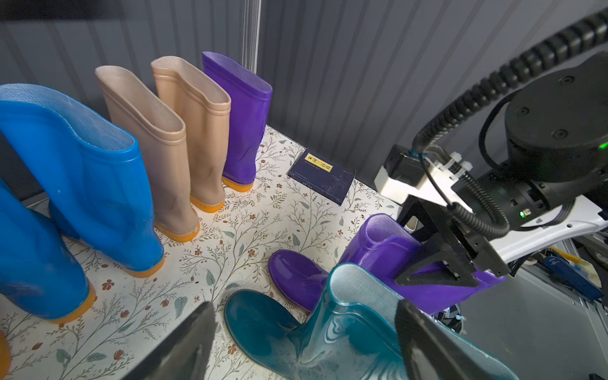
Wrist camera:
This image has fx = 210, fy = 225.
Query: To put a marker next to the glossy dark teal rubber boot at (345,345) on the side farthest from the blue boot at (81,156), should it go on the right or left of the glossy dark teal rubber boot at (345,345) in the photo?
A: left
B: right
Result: B
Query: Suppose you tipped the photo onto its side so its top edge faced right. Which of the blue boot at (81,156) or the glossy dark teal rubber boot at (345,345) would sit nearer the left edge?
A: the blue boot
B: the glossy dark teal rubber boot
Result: B
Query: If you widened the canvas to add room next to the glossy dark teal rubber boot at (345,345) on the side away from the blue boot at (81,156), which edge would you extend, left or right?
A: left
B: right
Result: B
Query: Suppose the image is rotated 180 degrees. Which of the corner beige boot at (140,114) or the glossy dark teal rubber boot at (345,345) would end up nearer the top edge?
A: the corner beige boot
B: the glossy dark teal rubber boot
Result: B
